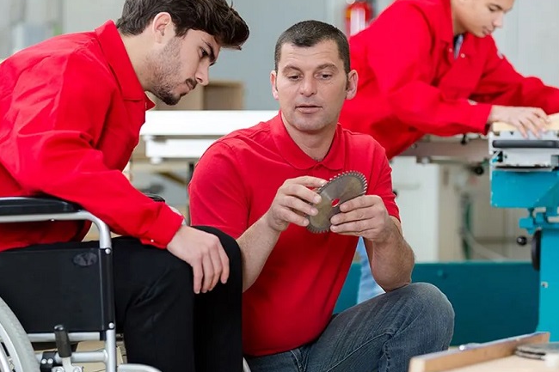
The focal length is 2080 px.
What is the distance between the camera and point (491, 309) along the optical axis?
728 centimetres

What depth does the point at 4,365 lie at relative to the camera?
294 cm

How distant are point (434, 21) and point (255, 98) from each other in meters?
5.45

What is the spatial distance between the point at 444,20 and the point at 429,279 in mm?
1629

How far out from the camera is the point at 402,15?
573 centimetres

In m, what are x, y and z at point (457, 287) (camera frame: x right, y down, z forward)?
(0.62, 0.35, 7.26)

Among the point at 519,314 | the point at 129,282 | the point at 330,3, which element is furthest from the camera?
the point at 330,3

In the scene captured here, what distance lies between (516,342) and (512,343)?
37mm

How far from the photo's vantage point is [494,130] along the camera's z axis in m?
5.04

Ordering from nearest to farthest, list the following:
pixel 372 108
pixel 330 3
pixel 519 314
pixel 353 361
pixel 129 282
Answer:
pixel 129 282, pixel 353 361, pixel 372 108, pixel 519 314, pixel 330 3

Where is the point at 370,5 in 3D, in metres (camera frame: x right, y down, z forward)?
(0.46, -0.92, 10.57)

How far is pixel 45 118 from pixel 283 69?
963 millimetres

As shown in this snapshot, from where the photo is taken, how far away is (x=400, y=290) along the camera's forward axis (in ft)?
12.2

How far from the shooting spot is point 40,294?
310 centimetres

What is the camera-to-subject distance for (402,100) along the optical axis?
5502 millimetres

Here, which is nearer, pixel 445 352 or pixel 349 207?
pixel 445 352

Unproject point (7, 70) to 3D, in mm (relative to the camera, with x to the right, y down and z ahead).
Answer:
(-423, -180, 3225)

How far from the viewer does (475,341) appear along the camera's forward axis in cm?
733

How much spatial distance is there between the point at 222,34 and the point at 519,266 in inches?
158

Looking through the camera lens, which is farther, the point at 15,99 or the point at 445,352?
the point at 15,99

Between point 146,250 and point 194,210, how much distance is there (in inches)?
26.7

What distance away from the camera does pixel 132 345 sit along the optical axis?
10.0 feet

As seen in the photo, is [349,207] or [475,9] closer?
[349,207]
